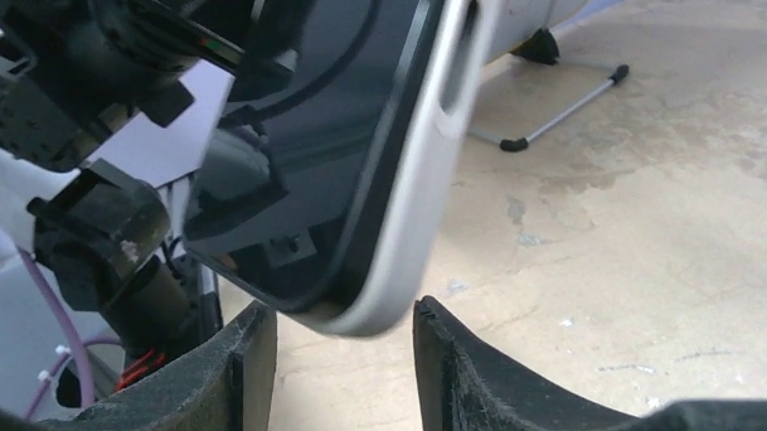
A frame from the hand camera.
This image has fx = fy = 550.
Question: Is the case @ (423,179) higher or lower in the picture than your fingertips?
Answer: higher

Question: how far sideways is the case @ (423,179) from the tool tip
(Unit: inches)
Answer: 0.5 right

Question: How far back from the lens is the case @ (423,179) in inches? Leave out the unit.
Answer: 3.6

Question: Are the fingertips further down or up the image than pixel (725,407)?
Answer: up

